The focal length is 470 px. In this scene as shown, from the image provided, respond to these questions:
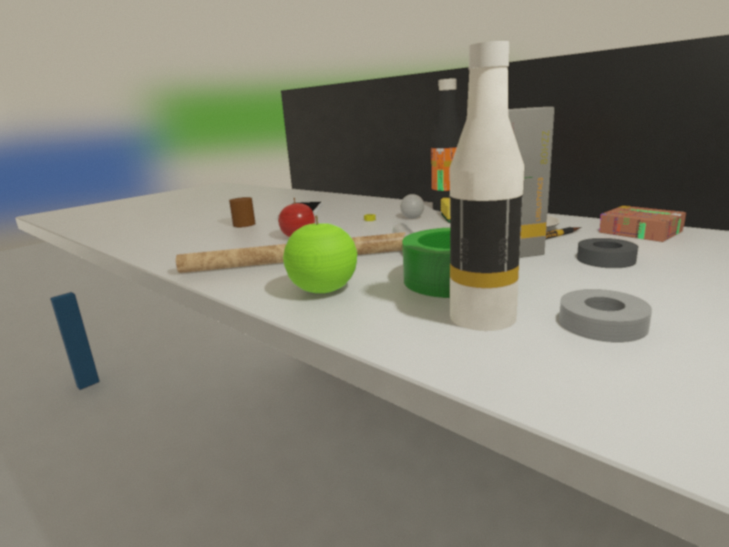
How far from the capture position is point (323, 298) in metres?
0.508

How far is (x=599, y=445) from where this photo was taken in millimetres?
269

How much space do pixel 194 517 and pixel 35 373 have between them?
4.011 feet

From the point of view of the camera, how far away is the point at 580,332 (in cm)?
39.0

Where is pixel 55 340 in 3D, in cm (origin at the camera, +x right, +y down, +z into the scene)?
(-147.3, 31.9, 224.2)

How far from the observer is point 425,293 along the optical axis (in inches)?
19.60

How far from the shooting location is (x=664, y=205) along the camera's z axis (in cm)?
93.7

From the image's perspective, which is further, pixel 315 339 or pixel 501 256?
pixel 315 339

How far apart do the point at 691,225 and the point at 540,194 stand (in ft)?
1.781

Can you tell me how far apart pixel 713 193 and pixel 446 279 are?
0.709m

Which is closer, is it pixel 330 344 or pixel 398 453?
pixel 330 344

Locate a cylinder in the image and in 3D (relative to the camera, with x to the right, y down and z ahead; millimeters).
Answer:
[242, 211], at (-221, -112, 855)

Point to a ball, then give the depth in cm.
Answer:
[412,206], 81.9 cm

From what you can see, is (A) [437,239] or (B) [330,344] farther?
(A) [437,239]

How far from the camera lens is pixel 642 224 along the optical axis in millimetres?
633

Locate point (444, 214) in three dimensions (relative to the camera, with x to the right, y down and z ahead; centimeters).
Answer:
(13.9, -10.3, 82.4)

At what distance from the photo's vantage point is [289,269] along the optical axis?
498mm

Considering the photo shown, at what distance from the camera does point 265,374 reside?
182.6cm

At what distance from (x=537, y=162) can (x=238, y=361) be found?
5.351 ft
